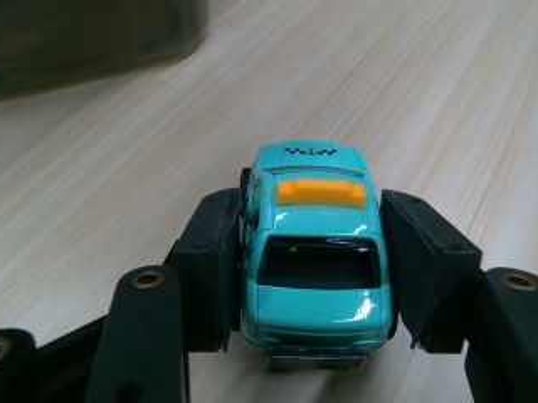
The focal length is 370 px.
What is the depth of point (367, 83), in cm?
16.2
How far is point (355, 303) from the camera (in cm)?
7.2
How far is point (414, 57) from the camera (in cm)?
17.2
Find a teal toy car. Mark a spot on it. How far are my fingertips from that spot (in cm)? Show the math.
Where the fingertips would meet: pixel (310, 225), depth ≈ 11.4 cm
Teal toy car: pixel (315, 252), depth ≈ 7.5 cm
Ahead = object depth - fingertip depth = 7.5 - 11.4 = -3.9 cm
Right of the fingertips ≈ -0.2 cm
Down from the fingertips ≈ 0.3 cm
Distance = sqrt(ahead^2 + right^2 + down^2) = sqrt((-3.9)^2 + (-0.2)^2 + 0.3^2) = 3.9 cm
